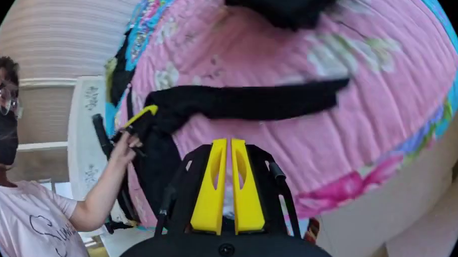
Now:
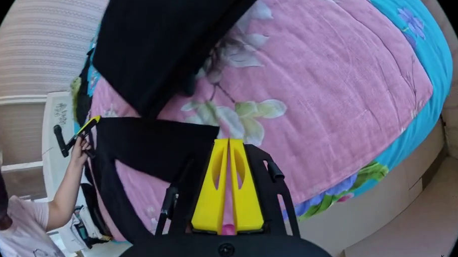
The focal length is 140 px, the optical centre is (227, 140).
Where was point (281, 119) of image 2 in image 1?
[398, 53]
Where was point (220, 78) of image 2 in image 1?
[341, 17]
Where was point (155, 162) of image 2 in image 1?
[255, 101]
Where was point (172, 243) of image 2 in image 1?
on the gripper
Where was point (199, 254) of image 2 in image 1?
on the gripper
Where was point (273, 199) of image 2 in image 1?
on the gripper
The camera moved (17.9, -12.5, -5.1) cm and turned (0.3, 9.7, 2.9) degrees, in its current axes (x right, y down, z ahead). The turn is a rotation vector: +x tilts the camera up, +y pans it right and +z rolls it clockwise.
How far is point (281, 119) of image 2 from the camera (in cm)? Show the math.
Same point in image 1: (398, 53)
Lens distortion: too large to triangulate
Estimated depth ≈ 18.2 cm
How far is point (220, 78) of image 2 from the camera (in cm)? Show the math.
Same point in image 1: (341, 17)
Lens distortion: too large to triangulate
Estimated depth ≈ 22.4 cm
